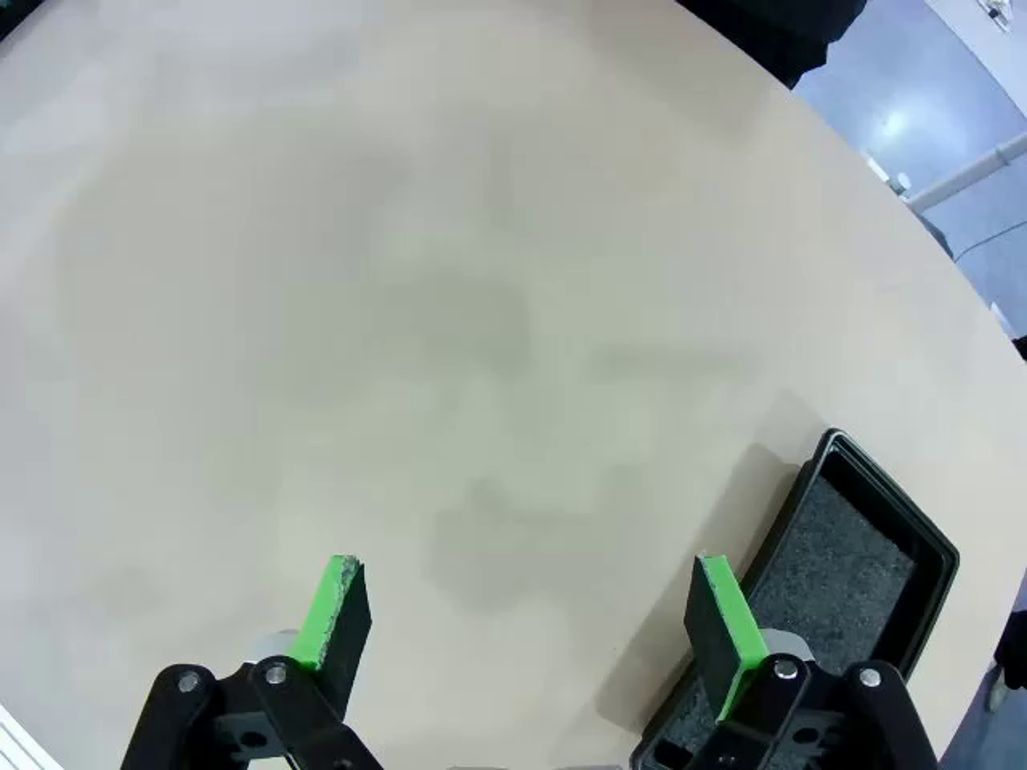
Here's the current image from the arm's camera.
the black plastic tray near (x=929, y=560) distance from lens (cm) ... 26.5
